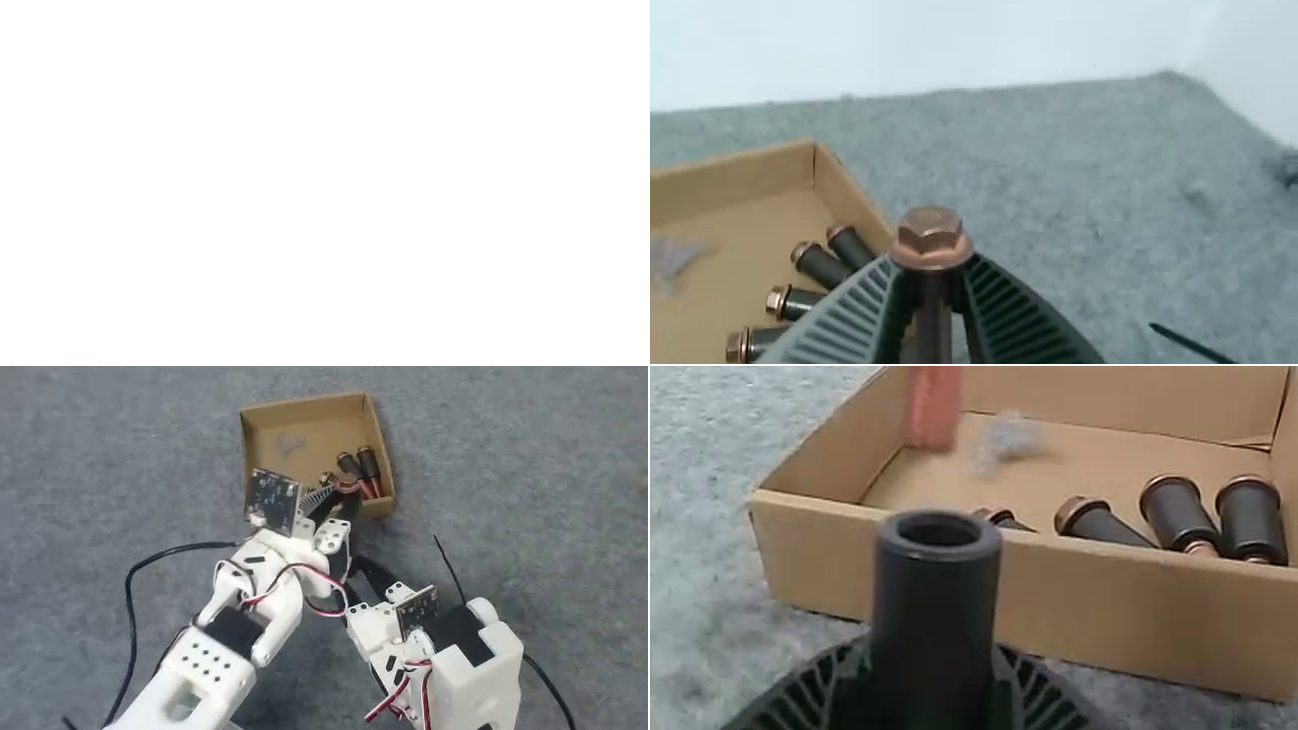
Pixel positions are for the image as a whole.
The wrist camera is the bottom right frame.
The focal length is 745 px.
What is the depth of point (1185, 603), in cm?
18.8
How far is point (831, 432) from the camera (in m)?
0.27
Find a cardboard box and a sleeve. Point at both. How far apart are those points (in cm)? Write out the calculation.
Cardboard box: at (1091, 603), depth ≈ 19.6 cm
Sleeve: at (935, 638), depth ≈ 10.5 cm
Difference in the image plane ≈ 3.7 cm
Depth difference = 19.6 - 10.5 = 9.1 cm
Straight-line distance = √(difference in the image plane² + depth difference²) = √(3.7² + 9.1²) = 9.8 cm
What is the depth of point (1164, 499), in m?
0.25
